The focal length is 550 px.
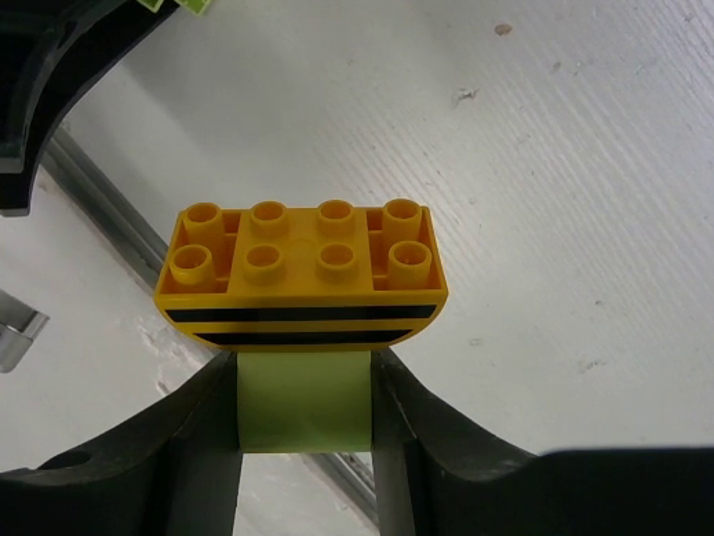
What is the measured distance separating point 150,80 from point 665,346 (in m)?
0.272

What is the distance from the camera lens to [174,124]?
0.897 feet

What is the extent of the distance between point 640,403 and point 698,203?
10.2cm

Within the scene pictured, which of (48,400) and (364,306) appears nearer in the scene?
(364,306)

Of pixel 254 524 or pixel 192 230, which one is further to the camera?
pixel 254 524

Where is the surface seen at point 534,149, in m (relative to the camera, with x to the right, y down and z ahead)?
(0.072, -0.048, 0.226)

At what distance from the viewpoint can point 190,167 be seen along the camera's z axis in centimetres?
28.2

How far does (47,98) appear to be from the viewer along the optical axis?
0.693ft

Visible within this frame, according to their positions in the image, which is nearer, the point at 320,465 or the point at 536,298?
the point at 536,298

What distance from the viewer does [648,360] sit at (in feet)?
0.831

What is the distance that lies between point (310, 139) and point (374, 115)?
33mm

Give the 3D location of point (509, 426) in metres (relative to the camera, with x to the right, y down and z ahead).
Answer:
(0.082, 0.086, 0.296)

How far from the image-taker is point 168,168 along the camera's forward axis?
28.7cm

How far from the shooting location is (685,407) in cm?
25.8

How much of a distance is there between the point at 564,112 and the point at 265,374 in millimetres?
159

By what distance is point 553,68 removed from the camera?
21.1 centimetres

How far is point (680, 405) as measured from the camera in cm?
25.9

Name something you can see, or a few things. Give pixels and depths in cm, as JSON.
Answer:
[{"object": "yellow-orange brick", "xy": [305, 270], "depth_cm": 12.1}, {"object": "lime brick", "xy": [301, 425], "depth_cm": 13.0}]
